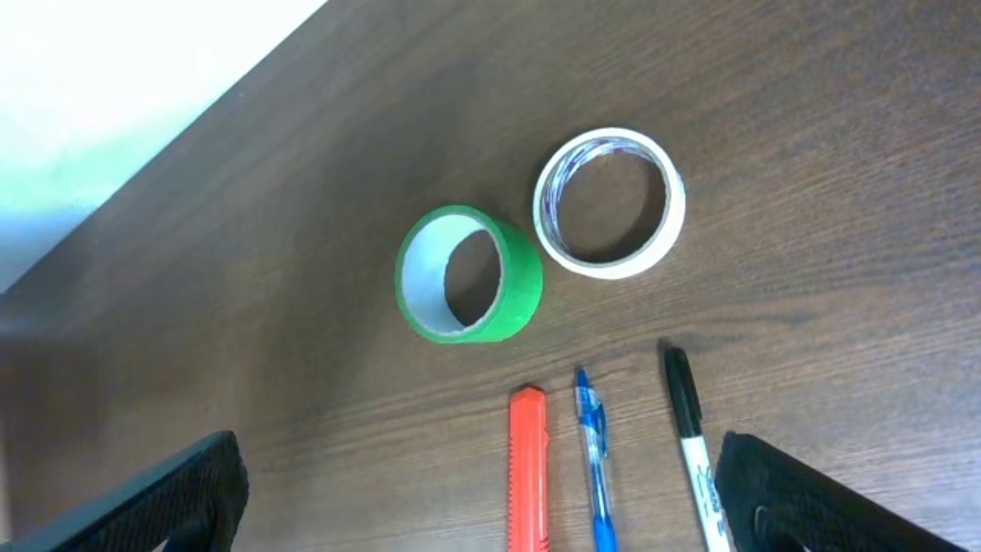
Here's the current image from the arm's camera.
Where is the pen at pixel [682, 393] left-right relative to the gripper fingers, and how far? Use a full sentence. Seen from the wrist camera, the pen at pixel [682, 393] is offset from the fingertips by 111 millimetres right.
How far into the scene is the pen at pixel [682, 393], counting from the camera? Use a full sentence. The camera sees the pen at pixel [682, 393] at a depth of 283 millimetres.
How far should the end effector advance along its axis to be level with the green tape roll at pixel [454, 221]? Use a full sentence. The gripper's remaining advance to be level with the green tape roll is 251 millimetres.
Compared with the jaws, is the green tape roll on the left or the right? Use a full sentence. Measured against the claw, the green tape roll lies left.
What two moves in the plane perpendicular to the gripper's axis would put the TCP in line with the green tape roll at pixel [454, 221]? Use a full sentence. To center the green tape roll at pixel [454, 221] on the tool axis, the gripper moves 23 millimetres left and 37 millimetres down.
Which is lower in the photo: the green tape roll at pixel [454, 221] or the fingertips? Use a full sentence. The fingertips are lower in the photo.
